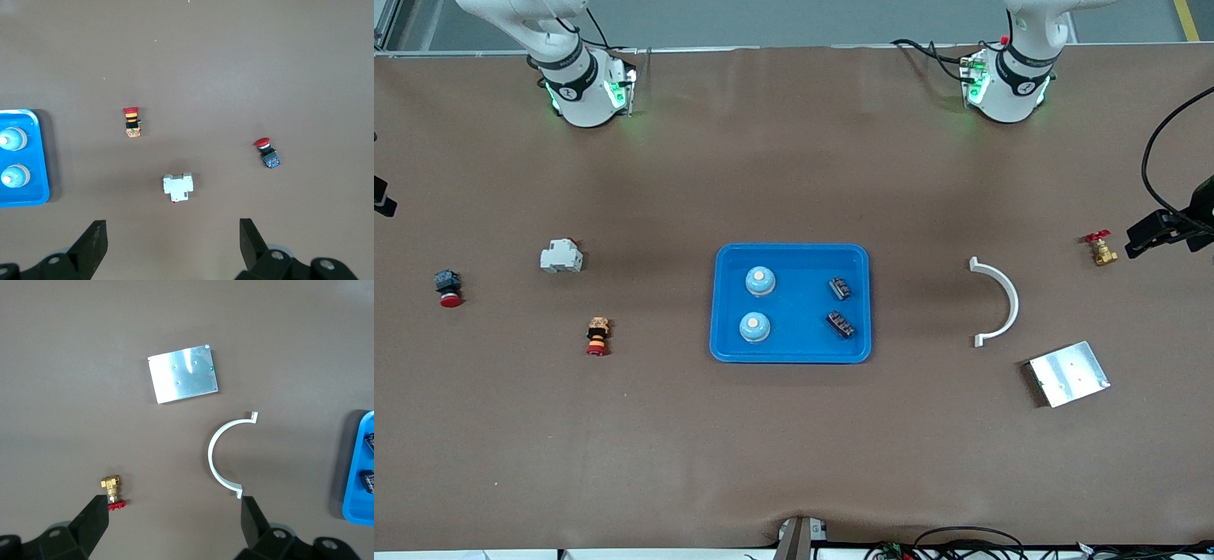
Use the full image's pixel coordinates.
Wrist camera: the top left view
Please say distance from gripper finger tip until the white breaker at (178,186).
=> The white breaker at (178,186) is 17.2 in away.
